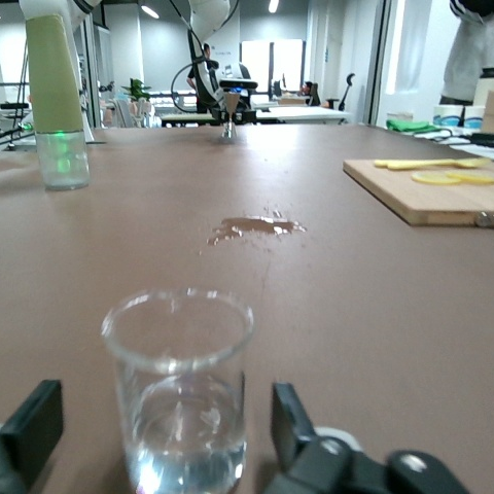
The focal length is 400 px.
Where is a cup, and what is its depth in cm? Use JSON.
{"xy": [177, 344], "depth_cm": 21.7}
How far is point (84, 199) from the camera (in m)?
0.54
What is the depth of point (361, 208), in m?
0.46
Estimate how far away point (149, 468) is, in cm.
14.0
